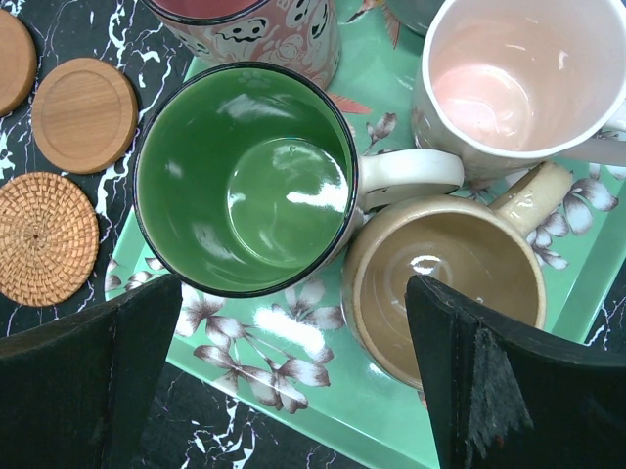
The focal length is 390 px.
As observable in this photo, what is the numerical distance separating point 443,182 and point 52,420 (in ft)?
0.528

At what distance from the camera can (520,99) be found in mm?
244

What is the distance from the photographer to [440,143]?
0.191m

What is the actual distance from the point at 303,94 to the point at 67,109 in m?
0.234

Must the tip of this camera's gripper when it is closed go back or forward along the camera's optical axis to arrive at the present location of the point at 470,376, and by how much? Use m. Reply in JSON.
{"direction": "back", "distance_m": 0.057}

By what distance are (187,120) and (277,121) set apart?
2.35 inches

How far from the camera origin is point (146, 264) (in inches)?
11.44

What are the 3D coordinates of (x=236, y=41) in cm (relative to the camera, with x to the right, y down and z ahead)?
(-3.5, -8.9, 17.2)

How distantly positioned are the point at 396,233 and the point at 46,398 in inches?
7.37

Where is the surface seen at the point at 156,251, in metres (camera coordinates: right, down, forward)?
(-0.070, 0.006, 0.171)

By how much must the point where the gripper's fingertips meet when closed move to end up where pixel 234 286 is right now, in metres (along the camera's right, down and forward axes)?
(-0.028, 0.005, 0.026)

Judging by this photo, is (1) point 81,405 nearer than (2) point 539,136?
Yes

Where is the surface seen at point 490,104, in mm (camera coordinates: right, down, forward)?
(115, -87, 248)

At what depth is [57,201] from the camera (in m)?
0.300

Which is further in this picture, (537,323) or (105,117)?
(105,117)

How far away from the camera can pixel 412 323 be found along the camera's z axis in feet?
0.462

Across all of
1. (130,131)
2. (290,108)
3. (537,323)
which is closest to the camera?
(537,323)

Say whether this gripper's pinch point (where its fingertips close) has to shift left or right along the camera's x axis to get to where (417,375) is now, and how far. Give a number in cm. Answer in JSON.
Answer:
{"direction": "right", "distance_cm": 5.6}

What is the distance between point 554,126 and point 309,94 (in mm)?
143

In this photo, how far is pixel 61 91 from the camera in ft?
0.982

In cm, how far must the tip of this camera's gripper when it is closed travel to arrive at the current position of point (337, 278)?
12.1

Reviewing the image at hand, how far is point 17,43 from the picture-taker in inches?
12.01

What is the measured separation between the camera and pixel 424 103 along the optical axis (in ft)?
0.607

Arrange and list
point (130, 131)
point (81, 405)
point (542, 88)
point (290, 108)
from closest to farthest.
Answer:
1. point (81, 405)
2. point (290, 108)
3. point (542, 88)
4. point (130, 131)

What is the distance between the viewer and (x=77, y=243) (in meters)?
0.298

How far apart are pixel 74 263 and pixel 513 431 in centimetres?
31.8

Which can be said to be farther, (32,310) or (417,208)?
(32,310)
